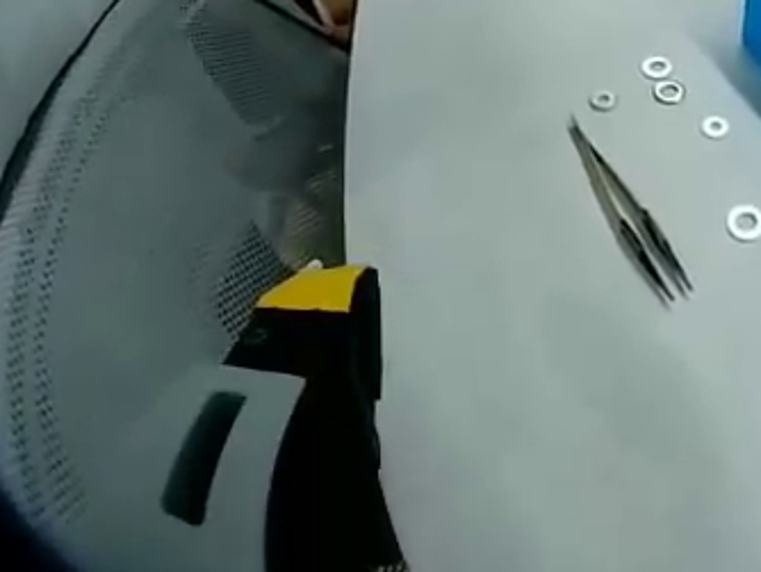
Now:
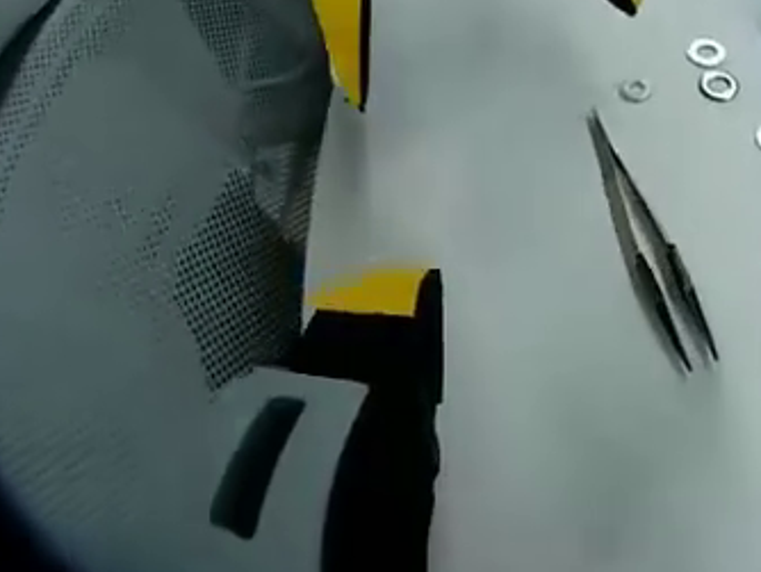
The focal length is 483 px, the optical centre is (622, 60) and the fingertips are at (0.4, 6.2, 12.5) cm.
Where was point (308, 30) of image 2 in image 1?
[321, 70]
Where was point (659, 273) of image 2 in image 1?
[639, 231]
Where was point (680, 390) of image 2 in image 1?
[665, 318]
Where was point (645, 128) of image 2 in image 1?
[613, 128]
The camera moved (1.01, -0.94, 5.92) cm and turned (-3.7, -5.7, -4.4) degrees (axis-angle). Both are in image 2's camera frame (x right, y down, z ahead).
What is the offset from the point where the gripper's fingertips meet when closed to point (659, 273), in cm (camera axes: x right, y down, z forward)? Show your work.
Match in image 1: (639, 231)
Lens distortion: noticeable, but triangulation still works here
Corrected for the turn = (639, 231) rotated by (3.7, 5.7, 4.4) degrees = (675, 200)
Disparity in y = 200 − 273 = -73 px
Pixels from centre = 200 − 60 = 140 px
Depth = (focal length × move down − pixels from centre × move ahead) ÷ disparity = (483 × (-0.94) − 140 × 5.92) ÷ (-73) = (-454.02 − 828.8) ÷ (-73) = -1282.82 ÷ (-73) = 17.6 cm
Right of the camera ≈ 1.4 cm
Down from the camera ≈ 8.3 cm
From the fingertips = (right, down, depth) − fingertips = (1.4, 8.3, 17.6) − (0.4, 6.2, 12.5) = (1.0, 2.1, 5.1) cm
Between the fingers? no
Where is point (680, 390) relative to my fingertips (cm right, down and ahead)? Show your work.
Match in image 1: (665, 318)
Lens distortion: too large to triangulate
Depth by eye ≈ 13.4 cm
Right of the camera ≈ 1.9 cm
Down from the camera ≈ 11.1 cm
From the fingertips = (right, down, depth) − fingertips = (1.9, 11.1, 13.4) − (0.4, 6.2, 12.5) = (1.5, 4.9, 0.9) cm
Between the fingers? no
